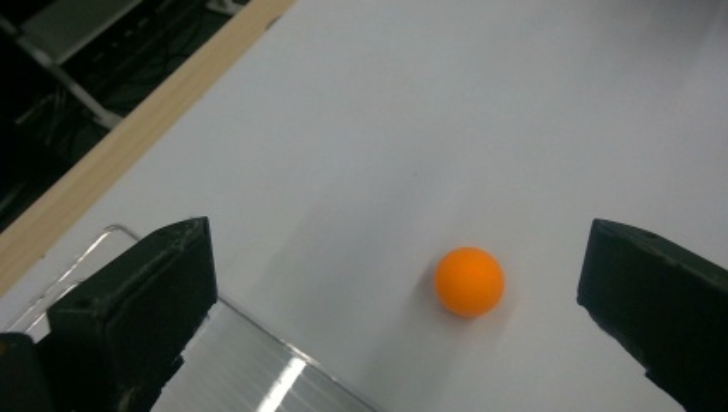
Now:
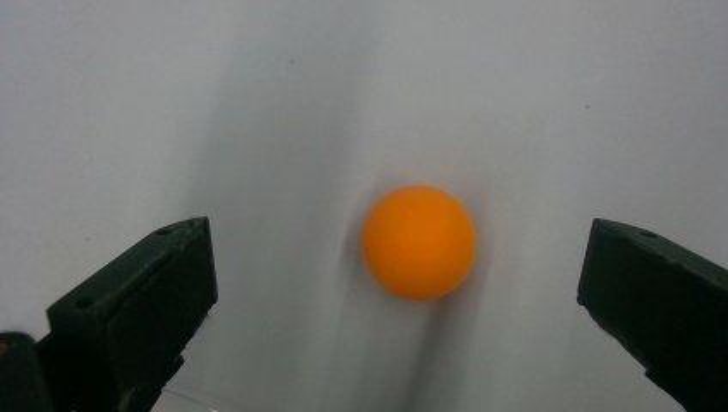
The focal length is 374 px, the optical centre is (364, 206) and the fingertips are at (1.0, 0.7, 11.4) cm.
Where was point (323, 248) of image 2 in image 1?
[404, 279]
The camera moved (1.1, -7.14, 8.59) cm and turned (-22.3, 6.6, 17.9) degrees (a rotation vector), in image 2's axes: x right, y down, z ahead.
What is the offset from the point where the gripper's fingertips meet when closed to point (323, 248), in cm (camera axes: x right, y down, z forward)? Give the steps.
In image 1: (404, 279)
Lens distortion: small
Without the rotation = (404, 279) rotated by (22.3, -6.6, -17.9) degrees = (359, 125)
Shift in y = 125 - 248 = -123 px
Pixels from centre = 125 - 206 = -81 px
Depth = (focal length * move down - pixels from centre * move ahead) / shift = (374 * (-7.14) - (-81) * 8.59) / (-123) = (-2670.36 - (-695.79)) / (-123) = -1974.57 / (-123) = 16.1 cm
Right of the camera = (x - centre x) * depth / focal length = (323 - 364) * 16.1 / 374 = -1.8 cm
Down from the camera = (y - centre y) * depth / focal length = (248 - 206) * 16.1 / 374 = 1.8 cm
Offset = (right, down, depth) - fingertips = (-1.8, 1.8, 16.1) - (1.0, 0.7, 11.4) = (-2.8, 1.1, 4.7) cm
Between the fingers? no
